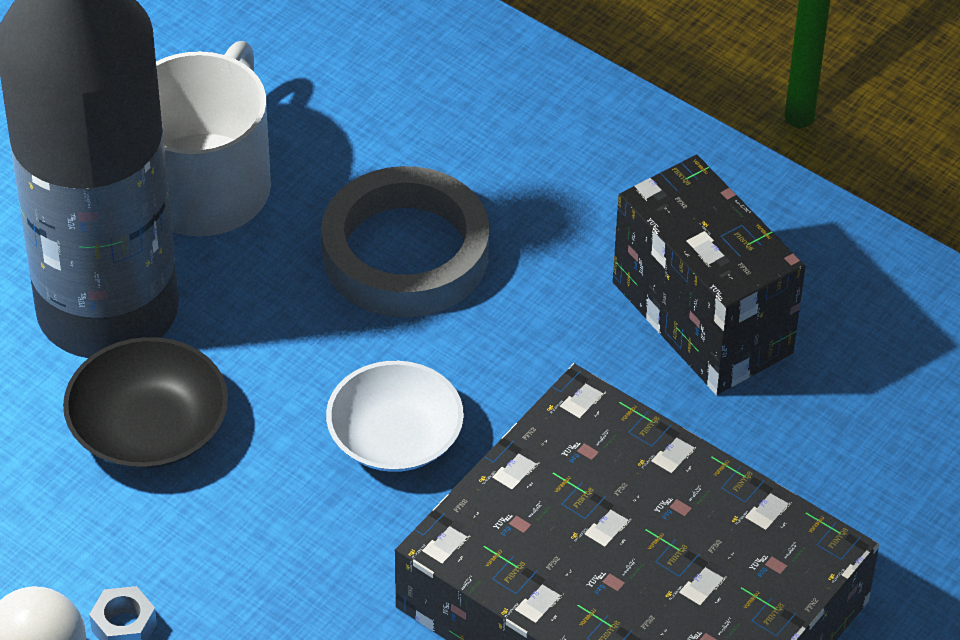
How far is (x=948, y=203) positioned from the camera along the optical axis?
287.9 centimetres

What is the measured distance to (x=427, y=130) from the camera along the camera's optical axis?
205.7cm

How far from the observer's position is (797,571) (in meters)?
1.768

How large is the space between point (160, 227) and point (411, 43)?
11.76 inches

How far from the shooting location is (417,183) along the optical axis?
1.996 m

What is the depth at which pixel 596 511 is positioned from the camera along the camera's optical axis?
70.58 inches

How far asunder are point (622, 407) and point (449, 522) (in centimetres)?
12.9

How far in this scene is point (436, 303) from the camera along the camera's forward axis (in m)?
1.953

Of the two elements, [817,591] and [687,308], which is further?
[687,308]

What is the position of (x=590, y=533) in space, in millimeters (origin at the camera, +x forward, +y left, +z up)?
(1783, -62, -120)

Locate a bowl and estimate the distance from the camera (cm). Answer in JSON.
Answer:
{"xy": [394, 415], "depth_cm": 190.3}

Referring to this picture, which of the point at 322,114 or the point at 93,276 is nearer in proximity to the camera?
the point at 93,276

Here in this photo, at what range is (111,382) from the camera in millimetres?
1910

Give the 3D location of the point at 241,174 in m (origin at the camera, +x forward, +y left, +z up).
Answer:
(1.969, 0.147, 0.090)

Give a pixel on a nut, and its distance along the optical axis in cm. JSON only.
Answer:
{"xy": [120, 605], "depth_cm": 180.9}

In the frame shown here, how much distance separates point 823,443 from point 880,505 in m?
0.055

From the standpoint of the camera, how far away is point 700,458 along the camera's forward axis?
1817mm

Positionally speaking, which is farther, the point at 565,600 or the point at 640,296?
the point at 640,296

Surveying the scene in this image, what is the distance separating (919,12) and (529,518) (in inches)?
53.81
